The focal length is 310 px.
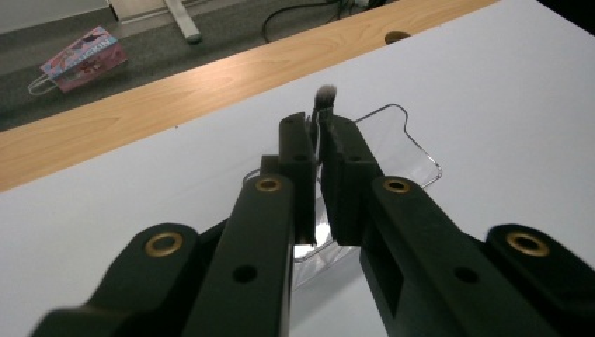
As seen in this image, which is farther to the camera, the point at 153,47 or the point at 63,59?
the point at 153,47

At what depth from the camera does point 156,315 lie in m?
0.048

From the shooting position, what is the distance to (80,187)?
11.09 inches

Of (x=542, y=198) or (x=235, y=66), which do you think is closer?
(x=542, y=198)

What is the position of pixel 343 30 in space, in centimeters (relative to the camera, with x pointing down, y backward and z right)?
(-21.1, -46.3, 6.9)

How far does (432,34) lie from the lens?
438mm

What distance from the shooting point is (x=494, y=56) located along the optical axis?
42.0 centimetres

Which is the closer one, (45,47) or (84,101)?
(84,101)

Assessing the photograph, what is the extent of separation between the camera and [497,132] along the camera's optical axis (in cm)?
35.1

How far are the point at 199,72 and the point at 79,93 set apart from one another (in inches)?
41.35

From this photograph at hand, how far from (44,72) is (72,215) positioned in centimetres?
130.6

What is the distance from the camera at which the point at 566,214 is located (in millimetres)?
300

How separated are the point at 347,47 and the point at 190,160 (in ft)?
0.929

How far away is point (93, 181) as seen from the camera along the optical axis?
11.24 inches

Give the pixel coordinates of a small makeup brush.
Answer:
(323,98)

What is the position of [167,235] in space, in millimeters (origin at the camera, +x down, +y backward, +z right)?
(14, -65, -28)

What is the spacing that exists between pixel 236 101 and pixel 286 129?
0.939ft

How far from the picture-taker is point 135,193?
283 mm
